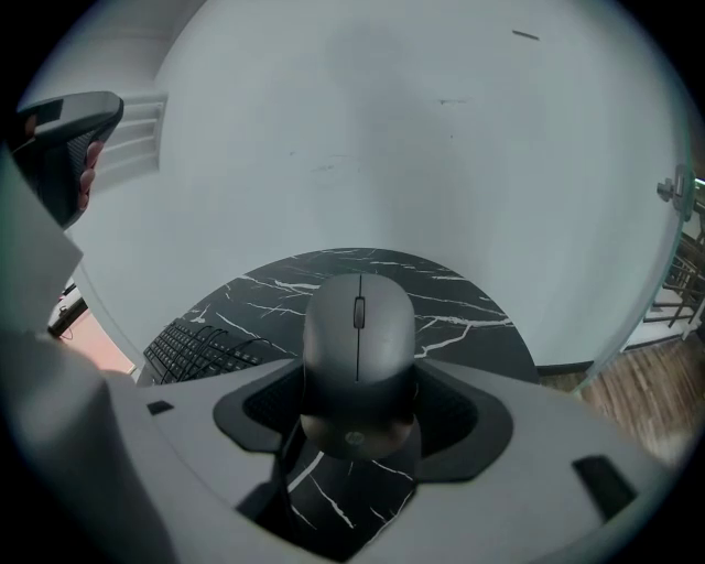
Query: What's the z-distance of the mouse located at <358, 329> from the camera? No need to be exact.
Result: approx. 0.09 m
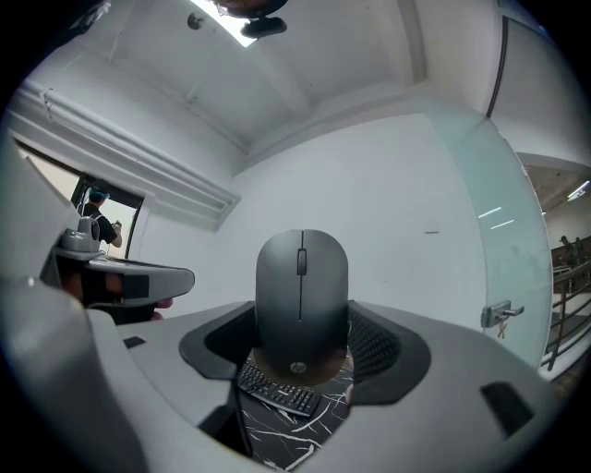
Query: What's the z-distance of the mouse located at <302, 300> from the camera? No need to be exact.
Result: approx. 0.08 m
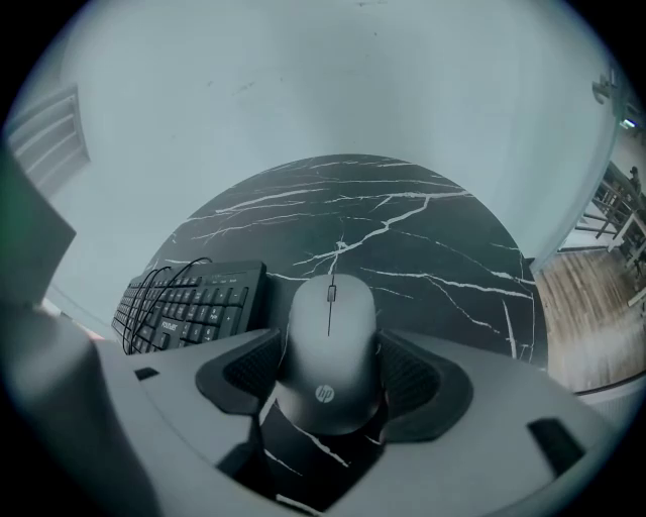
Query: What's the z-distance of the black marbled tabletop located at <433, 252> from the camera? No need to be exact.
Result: approx. 0.14 m
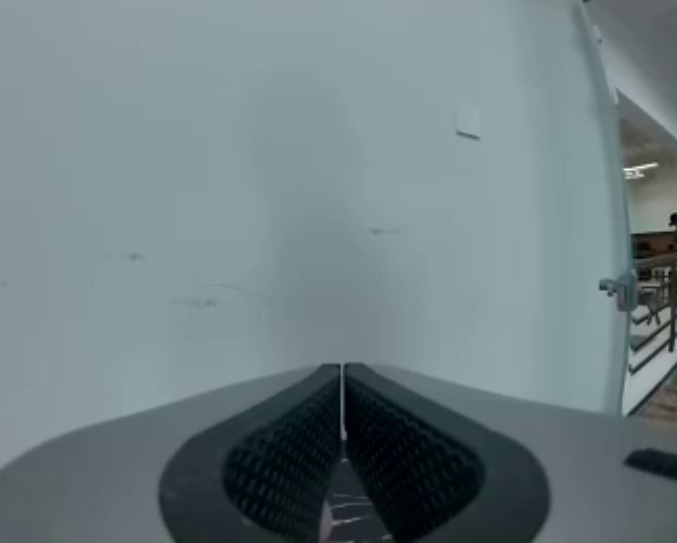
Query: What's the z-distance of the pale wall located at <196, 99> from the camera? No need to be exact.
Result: approx. 0.53 m
